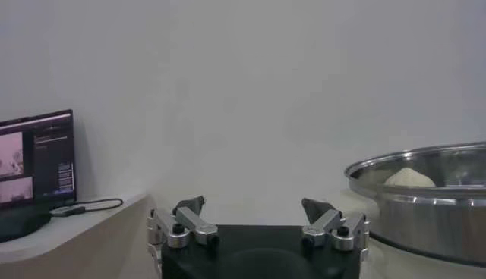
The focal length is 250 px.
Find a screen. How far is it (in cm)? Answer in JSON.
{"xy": [34, 167], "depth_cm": 67.8}
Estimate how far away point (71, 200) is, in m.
0.660
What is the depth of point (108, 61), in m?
0.703
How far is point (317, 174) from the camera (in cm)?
65.2
